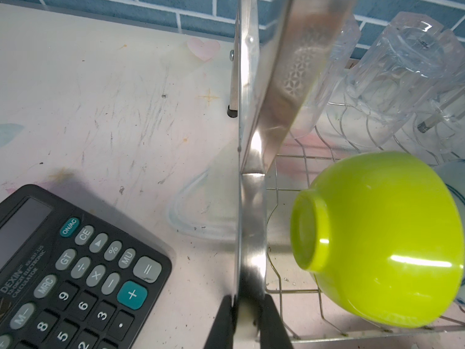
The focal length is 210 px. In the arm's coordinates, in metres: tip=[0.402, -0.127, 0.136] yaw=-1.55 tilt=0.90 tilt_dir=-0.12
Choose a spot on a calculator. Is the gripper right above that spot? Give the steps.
Calculator: pixel (61, 282)
Where the gripper would land: (244, 304)
Error right in the image ≈ -0.137 m
Error up in the image ≈ 0.011 m
Image right, in the arm's axes = (cos(yaw), sin(yaw)) = (cos(-1.55), sin(-1.55)) = (0.021, -1.000)
Image up, in the arm's axes = (-sin(yaw), cos(yaw)) = (1.000, 0.021)
Move = error right × image right + error up × image up = -0.137 × (0.021, -1.000) + 0.011 × (1.000, 0.021) = (0.008, 0.137) m
Target = tip + move = (0.402, -0.127) + (0.008, 0.137) = (0.410, 0.010) m
Distance to move = √(0.008² + 0.137²) = 0.137 m
Lined up (within 0.02 m)? 0.137 ≥ 0.02, so no
